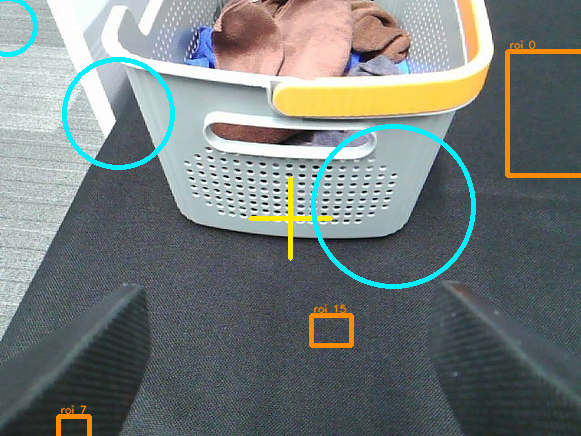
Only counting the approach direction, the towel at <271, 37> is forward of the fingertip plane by 39.2 centimetres.
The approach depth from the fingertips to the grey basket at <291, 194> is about 24.5 centimetres.
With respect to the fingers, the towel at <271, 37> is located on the left.
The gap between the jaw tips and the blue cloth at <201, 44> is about 44.0 centimetres.
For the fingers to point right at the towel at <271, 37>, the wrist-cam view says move up.
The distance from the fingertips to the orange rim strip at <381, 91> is 18.8 centimetres.
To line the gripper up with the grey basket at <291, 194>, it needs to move 0.6 centimetres right.
